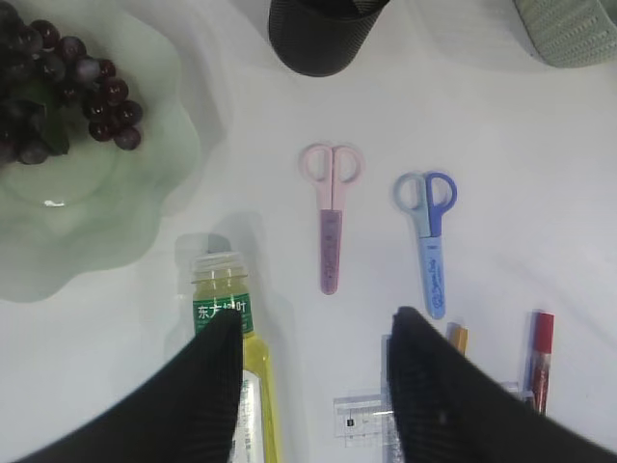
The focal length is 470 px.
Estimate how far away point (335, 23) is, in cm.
30.8
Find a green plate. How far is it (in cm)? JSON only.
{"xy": [80, 212], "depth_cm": 36.0}
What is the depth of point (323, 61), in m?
0.37
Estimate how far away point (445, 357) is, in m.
0.09
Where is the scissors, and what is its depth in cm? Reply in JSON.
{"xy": [331, 187], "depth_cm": 39.3}
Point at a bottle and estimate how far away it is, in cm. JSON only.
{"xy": [222, 289], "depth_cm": 32.6}
